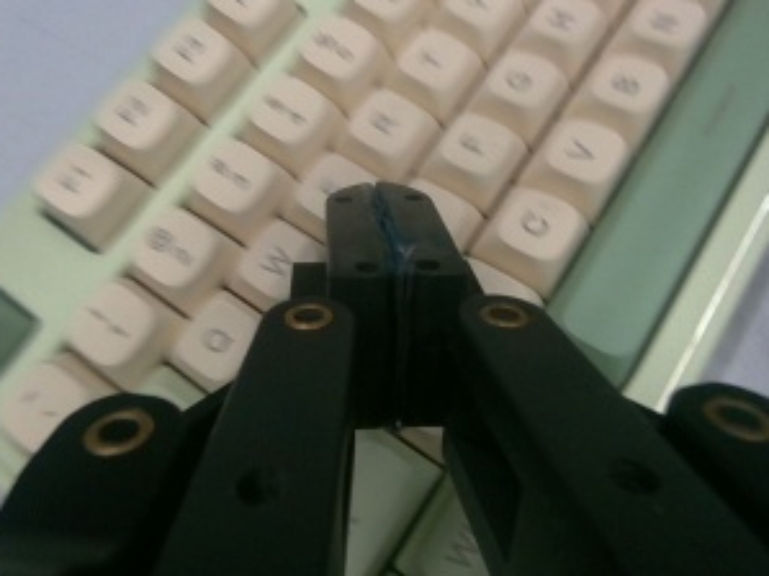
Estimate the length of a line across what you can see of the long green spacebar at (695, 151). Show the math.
Actual size ≈ 1.8 cm
Opposite edges: (655, 129), (736, 174)
Size in pixels = √((736 - 655)² + (174 - 129)²) = 93 px
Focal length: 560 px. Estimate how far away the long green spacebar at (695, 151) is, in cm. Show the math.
Distance from the camera = focal length × actual size / size in pixels = 560 × 1.8 / 93 = 10.8 cm
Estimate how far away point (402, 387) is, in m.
0.086
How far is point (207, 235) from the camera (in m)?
0.111
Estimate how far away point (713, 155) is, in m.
0.108
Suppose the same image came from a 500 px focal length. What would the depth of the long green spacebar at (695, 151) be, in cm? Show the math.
Distance from the camera = focal length × actual size / size in pixels = 500 × 1.8 / 93 = 9.7 cm
